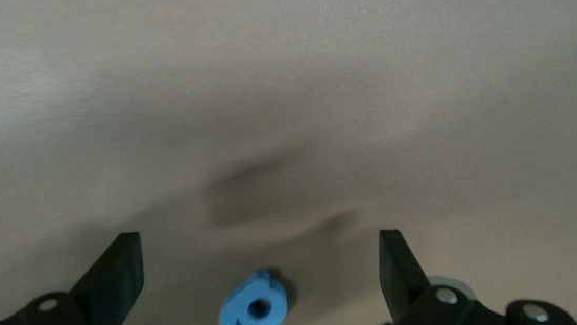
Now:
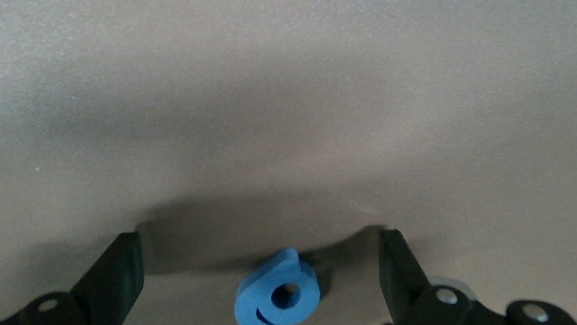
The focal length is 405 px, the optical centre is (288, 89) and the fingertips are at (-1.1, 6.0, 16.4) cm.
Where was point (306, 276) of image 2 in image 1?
[275, 292]
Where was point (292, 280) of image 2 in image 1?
[264, 296]
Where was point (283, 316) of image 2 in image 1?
out of view
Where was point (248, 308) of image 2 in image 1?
[230, 319]
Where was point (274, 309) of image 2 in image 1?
[251, 320]
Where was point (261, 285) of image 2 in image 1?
[239, 301]
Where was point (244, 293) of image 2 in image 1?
[226, 307]
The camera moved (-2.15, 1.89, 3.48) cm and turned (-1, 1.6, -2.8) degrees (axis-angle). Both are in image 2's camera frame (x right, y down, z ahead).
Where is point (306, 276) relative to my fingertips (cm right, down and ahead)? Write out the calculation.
Match in image 1: (275, 292)
Lens distortion: small
Without the rotation = (275, 292) rotated by (1, -1.6, 2.8) degrees = (254, 282)
Parallax in x = 254 - 306 = -52 px
Pixels from centre = 254 - 288 = -34 px
Depth = (focal length * move right - pixels from centre * move ahead) / parallax = (405 * (-2.15) - (-34) * 3.48) / (-52) = (-870.75 - (-118.32)) / (-52) = -752.43 / (-52) = 14.5 cm
Right of the camera = (x - centre x) * depth / focal length = (306 - 288) * 14.5 / 405 = 0.6 cm
Down from the camera = (y - centre y) * depth / focal length = (276 - 89) * 14.5 / 405 = 6.7 cm
Offset = (right, down, depth) - fingertips = (0.6, 6.7, 14.5) - (-1.1, 6.0, 16.4) = (1.7, 0.7, -1.9) cm
If I closed now, would that point be between the fingertips? yes
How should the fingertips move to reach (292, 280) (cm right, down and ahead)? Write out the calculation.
Match in image 1: (264, 296)
Lens distortion: small
Without the rotation = (264, 296) rotated by (1, -1.6, 2.8) degrees = (243, 286)
Parallax in x = 243 - 292 = -49 px
Pixels from centre = 243 - 288 = -45 px
Depth = (focal length * move right - pixels from centre * move ahead) / parallax = (405 * (-2.15) - (-45) * 3.48) / (-49) = (-870.75 - (-156.6)) / (-49) = -714.15 / (-49) = 14.6 cm
Right of the camera = (x - centre x) * depth / focal length = (292 - 288) * 14.6 / 405 = 0.1 cm
Down from the camera = (y - centre y) * depth / focal length = (280 - 89) * 14.6 / 405 = 6.9 cm
Offset = (right, down, depth) - fingertips = (0.1, 6.9, 14.6) - (-1.1, 6.0, 16.4) = (1.2, 0.9, -1.8) cm
If I closed now, would that point be between the fingertips? yes
